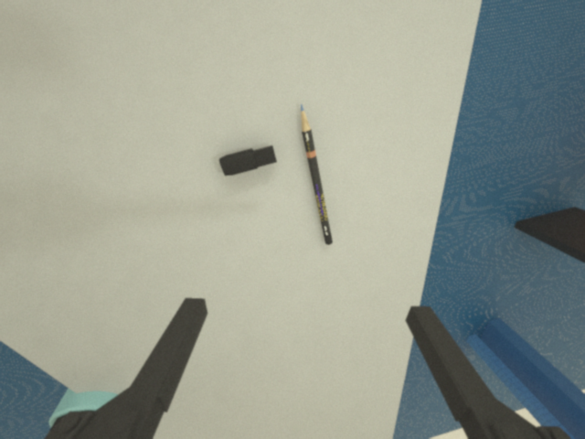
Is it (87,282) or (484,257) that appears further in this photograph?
(484,257)

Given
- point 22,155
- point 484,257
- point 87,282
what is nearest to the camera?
point 22,155

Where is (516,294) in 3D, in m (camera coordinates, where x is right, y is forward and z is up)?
(1.702, 1.695, -0.572)

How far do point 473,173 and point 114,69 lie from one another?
53.80 inches

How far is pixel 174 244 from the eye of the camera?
8.89 inches

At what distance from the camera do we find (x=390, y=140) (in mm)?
212

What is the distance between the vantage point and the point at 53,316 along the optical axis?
242 millimetres

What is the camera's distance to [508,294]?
5.472 feet

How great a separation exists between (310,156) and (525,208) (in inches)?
65.74

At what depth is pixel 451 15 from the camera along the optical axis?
0.172 meters

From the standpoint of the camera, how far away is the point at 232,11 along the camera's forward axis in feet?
0.490

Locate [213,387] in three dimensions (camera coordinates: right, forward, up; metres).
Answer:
(-0.128, 0.363, -0.273)

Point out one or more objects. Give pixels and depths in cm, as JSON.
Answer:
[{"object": "plug", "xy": [247, 160], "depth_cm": 18.4}, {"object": "pencil", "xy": [315, 176], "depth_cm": 20.8}]

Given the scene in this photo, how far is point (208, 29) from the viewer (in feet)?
0.498

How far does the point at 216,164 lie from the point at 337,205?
0.415 ft

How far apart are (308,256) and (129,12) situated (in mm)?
246

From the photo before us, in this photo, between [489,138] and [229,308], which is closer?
[229,308]

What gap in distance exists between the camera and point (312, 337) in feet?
1.131
